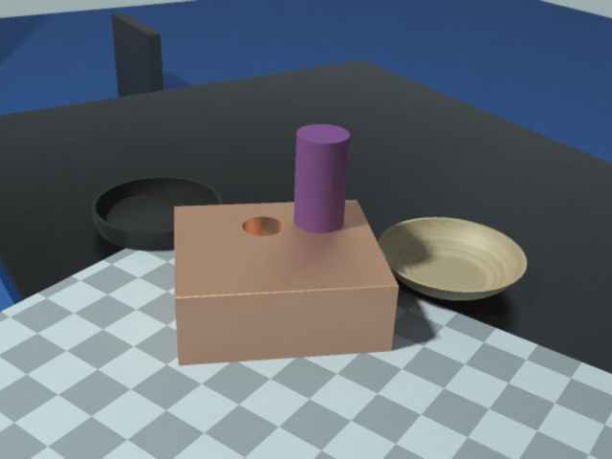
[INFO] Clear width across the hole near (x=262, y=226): 30mm
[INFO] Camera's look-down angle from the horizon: 28 deg
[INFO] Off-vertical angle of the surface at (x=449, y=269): 90 deg
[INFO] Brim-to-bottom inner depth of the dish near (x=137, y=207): 14mm
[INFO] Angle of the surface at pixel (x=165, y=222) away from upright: 90 deg
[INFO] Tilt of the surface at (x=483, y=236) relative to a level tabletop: 54 deg
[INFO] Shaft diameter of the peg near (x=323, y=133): 37mm
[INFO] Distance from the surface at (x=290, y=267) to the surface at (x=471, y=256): 186mm
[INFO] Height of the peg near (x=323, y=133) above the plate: 69mm
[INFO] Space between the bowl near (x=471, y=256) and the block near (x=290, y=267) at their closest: 11mm
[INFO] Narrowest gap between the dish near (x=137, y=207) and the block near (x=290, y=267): 22mm
